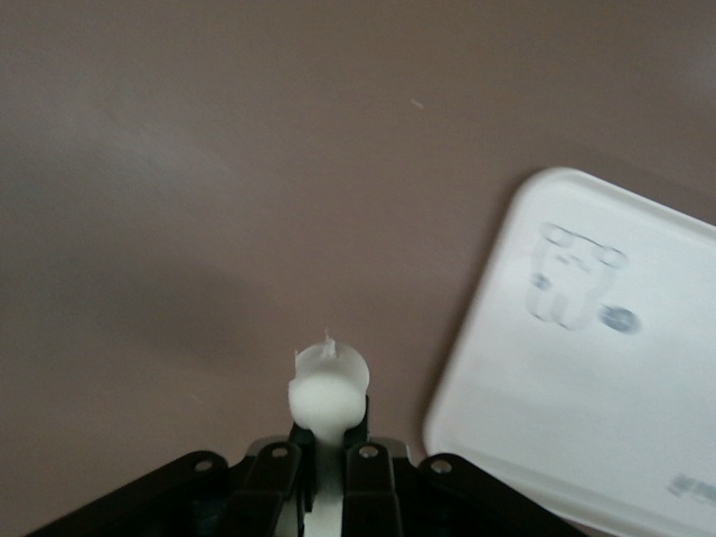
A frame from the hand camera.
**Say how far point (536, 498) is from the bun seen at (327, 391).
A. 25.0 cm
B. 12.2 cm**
A

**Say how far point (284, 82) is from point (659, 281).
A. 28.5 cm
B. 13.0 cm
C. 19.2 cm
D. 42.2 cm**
A

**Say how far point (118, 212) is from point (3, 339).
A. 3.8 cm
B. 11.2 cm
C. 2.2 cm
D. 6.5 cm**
B

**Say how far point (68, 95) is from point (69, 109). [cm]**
0.8 cm.

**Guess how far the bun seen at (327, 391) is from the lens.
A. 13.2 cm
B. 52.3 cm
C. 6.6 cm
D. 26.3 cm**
A

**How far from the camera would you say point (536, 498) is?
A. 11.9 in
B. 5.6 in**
A

